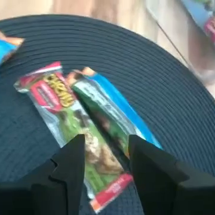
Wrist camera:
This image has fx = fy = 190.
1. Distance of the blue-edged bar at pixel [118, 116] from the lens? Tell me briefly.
Maybe 17.3 cm.
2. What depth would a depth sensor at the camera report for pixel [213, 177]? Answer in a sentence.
Its depth is about 6.6 cm.
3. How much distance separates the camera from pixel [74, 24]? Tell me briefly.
Somewhere near 20.6 cm.
